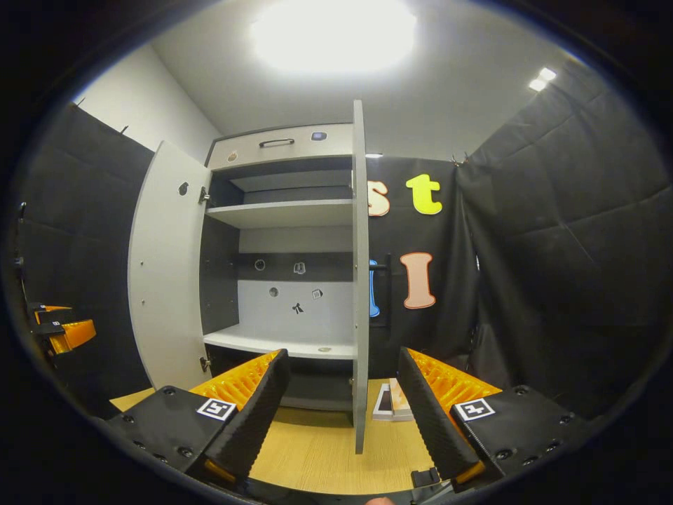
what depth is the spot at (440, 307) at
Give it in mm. 1067
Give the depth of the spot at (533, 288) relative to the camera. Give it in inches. 23.4
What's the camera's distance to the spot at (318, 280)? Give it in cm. 85.5
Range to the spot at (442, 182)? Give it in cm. 122.3
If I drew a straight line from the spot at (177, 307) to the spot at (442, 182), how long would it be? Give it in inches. 58.3
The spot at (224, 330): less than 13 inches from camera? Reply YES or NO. NO
